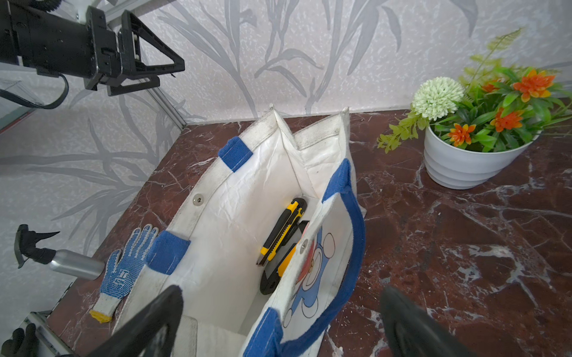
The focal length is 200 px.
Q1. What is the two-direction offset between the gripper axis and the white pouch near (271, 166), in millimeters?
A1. The sideways and vertical offset from the gripper's axis to the white pouch near (271, 166) is 16 mm to the left and 41 mm down.

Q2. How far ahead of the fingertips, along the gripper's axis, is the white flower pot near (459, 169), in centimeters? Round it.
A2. I'd say 23 cm.

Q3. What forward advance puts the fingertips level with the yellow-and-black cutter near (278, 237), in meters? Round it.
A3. 0.25 m in the pointing direction.

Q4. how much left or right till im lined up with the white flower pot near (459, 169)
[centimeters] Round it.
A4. My estimate is 29 cm to the right.

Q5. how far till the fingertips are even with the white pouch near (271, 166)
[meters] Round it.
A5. Looks like 0.24 m.

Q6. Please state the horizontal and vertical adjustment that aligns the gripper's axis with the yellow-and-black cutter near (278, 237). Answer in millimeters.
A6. The gripper should go 3 mm to the left and 187 mm down.

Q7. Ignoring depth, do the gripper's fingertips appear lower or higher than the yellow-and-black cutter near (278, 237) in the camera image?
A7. In the camera image, the gripper's fingertips appear lower than the yellow-and-black cutter near (278, 237).

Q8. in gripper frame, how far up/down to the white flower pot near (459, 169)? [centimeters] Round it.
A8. The TCP, moving up or down in the tool frame to center on the white flower pot near (459, 169), needs to go 4 cm down.

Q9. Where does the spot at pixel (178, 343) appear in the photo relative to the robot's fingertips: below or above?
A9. In the photo, the spot at pixel (178, 343) is below the robot's fingertips.

